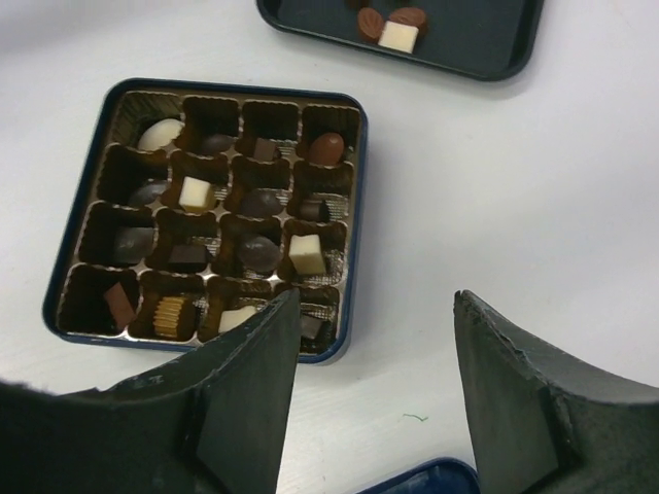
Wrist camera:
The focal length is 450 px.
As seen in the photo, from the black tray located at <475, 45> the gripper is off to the left.
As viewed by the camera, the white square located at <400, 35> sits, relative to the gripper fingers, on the right.
